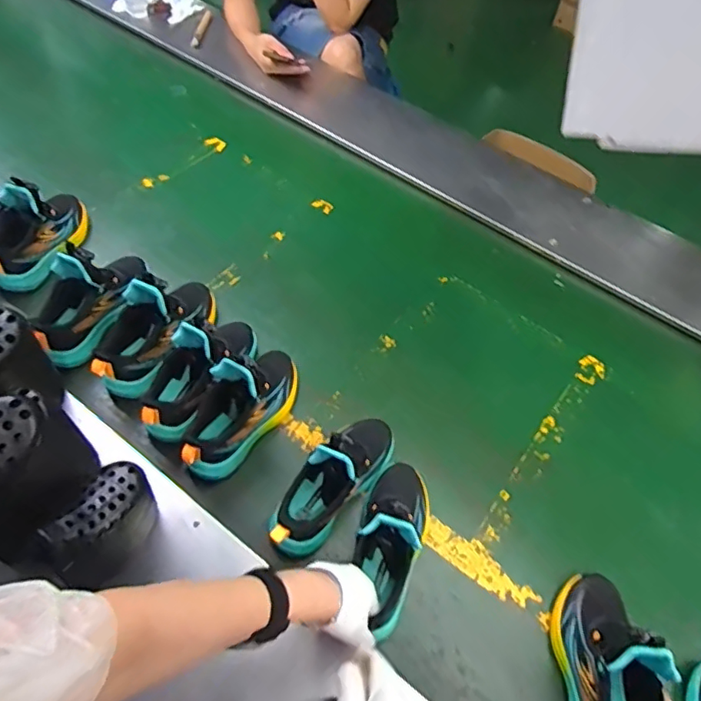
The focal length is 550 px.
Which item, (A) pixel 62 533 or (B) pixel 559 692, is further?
(B) pixel 559 692

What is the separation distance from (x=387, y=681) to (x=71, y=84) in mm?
1538

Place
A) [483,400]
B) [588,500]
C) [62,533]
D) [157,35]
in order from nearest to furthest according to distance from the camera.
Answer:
[62,533], [588,500], [483,400], [157,35]

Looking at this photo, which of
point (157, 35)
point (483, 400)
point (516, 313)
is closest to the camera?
point (483, 400)

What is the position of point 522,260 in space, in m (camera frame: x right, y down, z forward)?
(0.329, -0.173, 1.060)

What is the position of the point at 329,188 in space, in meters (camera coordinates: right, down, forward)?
(-0.043, -0.328, 1.124)

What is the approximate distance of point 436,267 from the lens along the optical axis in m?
1.030

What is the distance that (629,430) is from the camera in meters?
0.875

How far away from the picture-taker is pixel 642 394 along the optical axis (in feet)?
3.005

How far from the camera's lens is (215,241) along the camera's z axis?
1035 millimetres

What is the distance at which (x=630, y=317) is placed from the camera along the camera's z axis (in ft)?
3.280

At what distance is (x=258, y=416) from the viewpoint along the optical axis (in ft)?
2.515

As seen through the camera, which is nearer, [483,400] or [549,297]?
[483,400]

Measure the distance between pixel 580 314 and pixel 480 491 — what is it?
40.3cm

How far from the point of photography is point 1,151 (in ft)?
4.066

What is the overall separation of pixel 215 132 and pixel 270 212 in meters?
0.293

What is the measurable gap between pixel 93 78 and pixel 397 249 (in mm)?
974

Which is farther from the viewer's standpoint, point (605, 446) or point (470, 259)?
point (470, 259)

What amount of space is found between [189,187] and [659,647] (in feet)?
3.421

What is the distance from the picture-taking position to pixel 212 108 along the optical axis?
125.7cm

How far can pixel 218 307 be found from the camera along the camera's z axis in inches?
35.78

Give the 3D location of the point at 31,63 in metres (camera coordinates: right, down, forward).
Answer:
(-0.852, -0.767, 1.481)

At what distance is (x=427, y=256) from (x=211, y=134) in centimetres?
57.0
